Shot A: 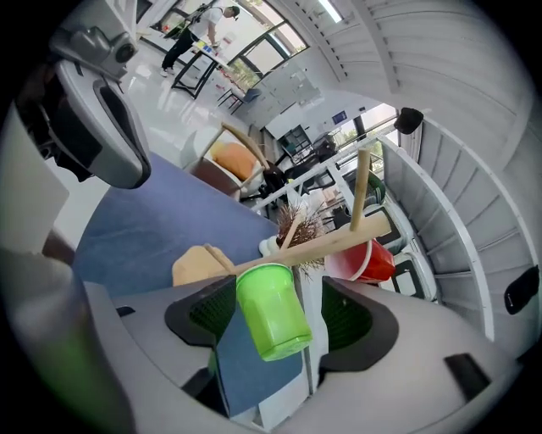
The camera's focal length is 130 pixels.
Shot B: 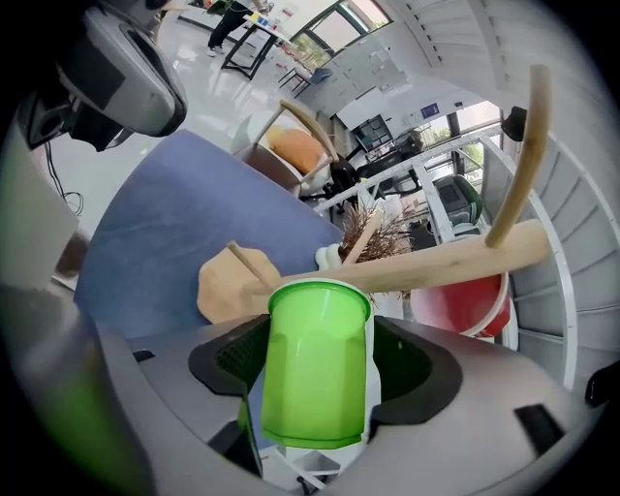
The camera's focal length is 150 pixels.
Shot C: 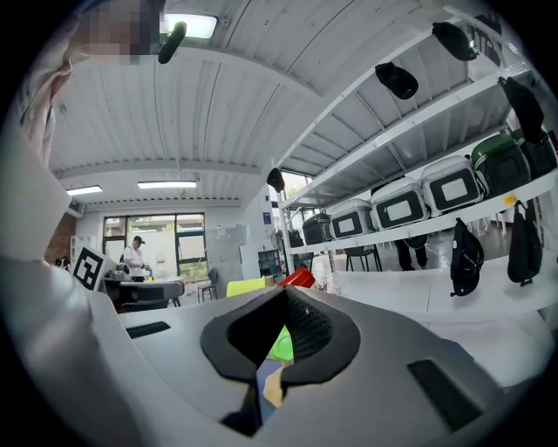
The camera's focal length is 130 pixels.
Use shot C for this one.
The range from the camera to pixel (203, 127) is 59.7 in.
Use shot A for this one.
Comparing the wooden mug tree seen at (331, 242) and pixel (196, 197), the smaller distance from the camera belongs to the wooden mug tree seen at (331, 242).
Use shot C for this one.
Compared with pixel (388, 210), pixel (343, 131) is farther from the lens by 11.9 in.
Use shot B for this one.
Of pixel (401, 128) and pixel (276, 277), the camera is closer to pixel (276, 277).
